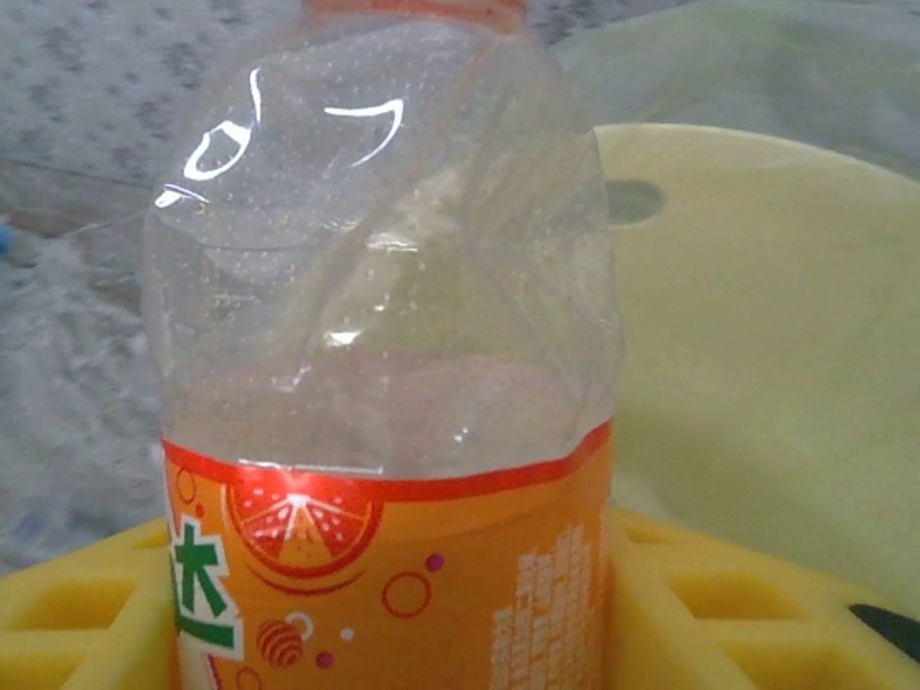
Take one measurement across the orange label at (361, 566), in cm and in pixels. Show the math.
Physical size: about 4.5 cm
Edges: (174, 575), (605, 556)
Size in pixels = sqrt((605 - 174)^2 + (575 - 556)^2) = 431 px
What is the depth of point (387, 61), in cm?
7.9
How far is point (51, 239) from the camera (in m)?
0.63
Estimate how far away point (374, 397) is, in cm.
6.1
